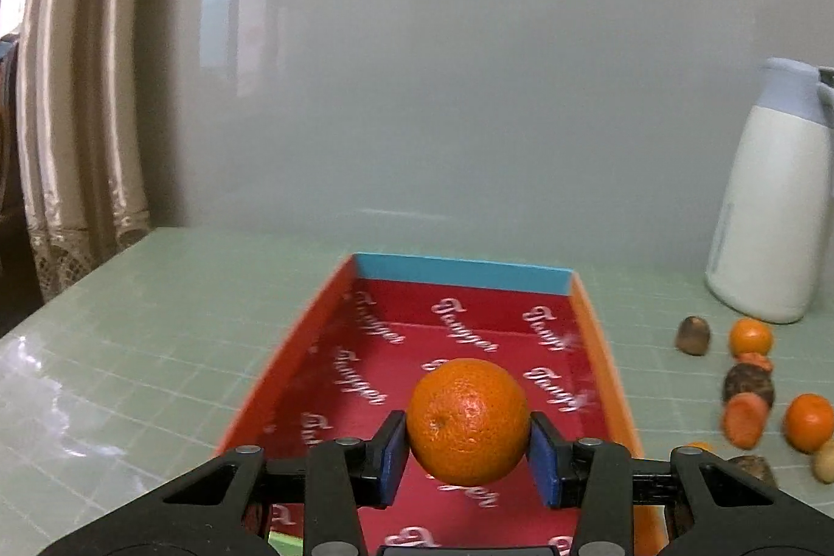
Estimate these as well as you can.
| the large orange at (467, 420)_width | 1.5 inches |
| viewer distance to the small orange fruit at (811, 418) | 9.0 inches |
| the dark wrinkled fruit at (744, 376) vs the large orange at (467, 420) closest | the large orange |
